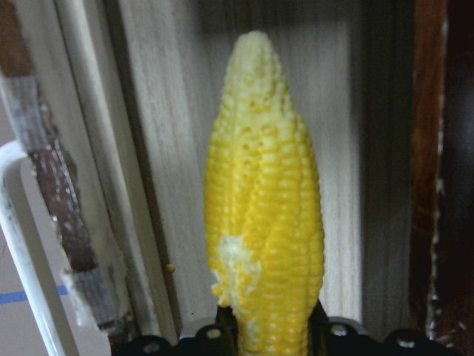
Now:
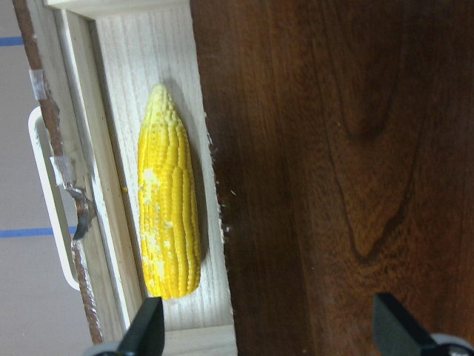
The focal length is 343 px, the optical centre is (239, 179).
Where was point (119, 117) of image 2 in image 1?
[160, 147]
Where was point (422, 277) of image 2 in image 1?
out of view
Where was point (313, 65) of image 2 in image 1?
out of view
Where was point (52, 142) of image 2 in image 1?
[66, 244]
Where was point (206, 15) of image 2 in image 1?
out of view
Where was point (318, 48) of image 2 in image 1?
out of view
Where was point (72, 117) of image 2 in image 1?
[93, 171]
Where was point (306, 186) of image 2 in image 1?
out of view
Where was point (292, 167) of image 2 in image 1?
out of view
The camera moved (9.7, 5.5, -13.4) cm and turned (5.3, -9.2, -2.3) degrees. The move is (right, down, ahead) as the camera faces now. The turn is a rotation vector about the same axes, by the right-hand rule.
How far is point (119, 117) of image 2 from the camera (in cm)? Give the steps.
Match in image 1: (160, 147)
Lens distortion: small
With the camera's turn undone = (160, 147) rotated by (-5.3, 9.2, 2.3) degrees = (217, 177)
Parallax in x = 217 − 119 = 98 px
Pixels from centre = 217 − 239 = -22 px
Depth = (focal length × move right − pixels from centre × move ahead) / parallax = (343 × 9.7 − (-22) × (-13.4)) / 98 = (3327.1 − 294.8) / 98 = 3032.3 / 98 = 30.9 cm
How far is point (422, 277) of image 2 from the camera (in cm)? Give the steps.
Match in image 1: out of view, so can't triangulate
Estimated depth ≈ 25.4 cm
